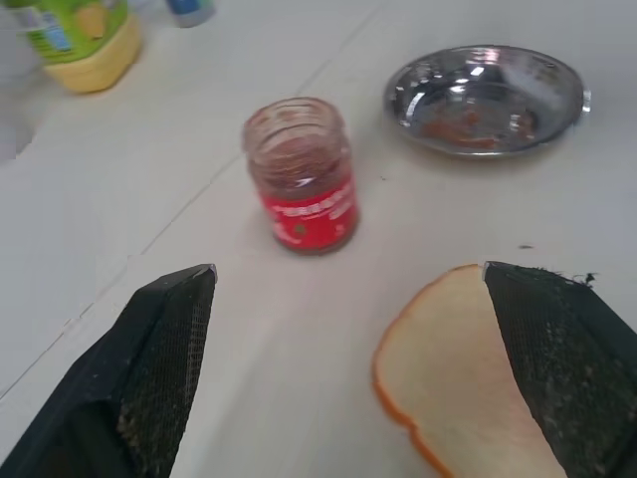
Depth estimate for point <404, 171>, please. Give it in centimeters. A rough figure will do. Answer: About 30cm
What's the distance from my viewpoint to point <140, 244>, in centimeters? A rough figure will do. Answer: About 29cm
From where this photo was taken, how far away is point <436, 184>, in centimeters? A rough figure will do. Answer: About 28cm
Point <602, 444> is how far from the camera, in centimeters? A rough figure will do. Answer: About 6cm
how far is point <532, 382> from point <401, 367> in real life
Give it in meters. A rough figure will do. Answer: About 0.12m
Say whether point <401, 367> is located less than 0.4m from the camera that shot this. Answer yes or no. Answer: Yes
